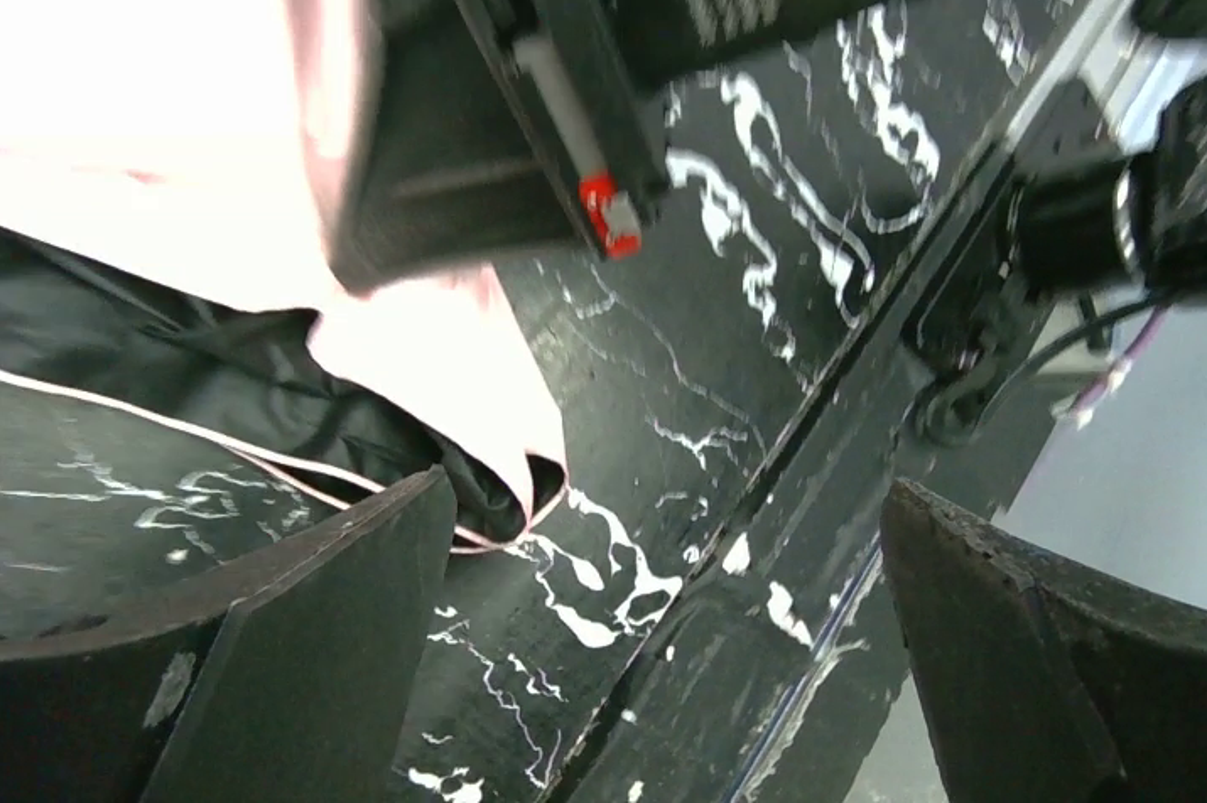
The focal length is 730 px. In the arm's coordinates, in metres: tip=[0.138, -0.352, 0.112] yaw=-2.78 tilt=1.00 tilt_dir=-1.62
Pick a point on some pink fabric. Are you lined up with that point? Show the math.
Pink fabric: pixel (166, 107)
Going straight down, the gripper lands at: (517, 465)
Gap right in the picture ≈ -0.089 m
Gap up in the picture ≈ 0.092 m
Picture right, in the arm's axes = (cos(yaw), sin(yaw)) = (cos(-2.78), sin(-2.78)) = (-0.935, -0.354)
Picture up, in the arm's axes = (-sin(yaw), cos(yaw)) = (0.354, -0.935)
Move = gap right × picture right + gap up × picture up = -0.089 × (-0.935, -0.354) + 0.092 × (0.354, -0.935) = (0.116, -0.055) m
Target = tip + move = (0.138, -0.352) + (0.116, -0.055) = (0.254, -0.407) m
Distance to move = √(0.116² + (-0.055)²) = 0.128 m
Lined up (within 0.02 m)? 0.128 ≥ 0.02, so no
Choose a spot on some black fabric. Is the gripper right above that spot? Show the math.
Black fabric: pixel (86, 329)
Going straight down, the gripper lands at: (517, 465)
Gap right in the picture ≈ -0.107 m
Gap up in the picture ≈ 0.037 m
Picture right, in the arm's axes = (cos(yaw), sin(yaw)) = (cos(-2.78), sin(-2.78)) = (-0.935, -0.354)
Picture up, in the arm's axes = (-sin(yaw), cos(yaw)) = (0.354, -0.935)
Move = gap right × picture right + gap up × picture up = -0.107 × (-0.935, -0.354) + 0.037 × (0.354, -0.935) = (0.113, 0.003) m
Target = tip + move = (0.138, -0.352) + (0.113, 0.003) = (0.251, -0.349) m
Distance to move = √(0.113² + 0.003²) = 0.113 m
Lined up (within 0.02 m)? 0.113 ≥ 0.02, so no
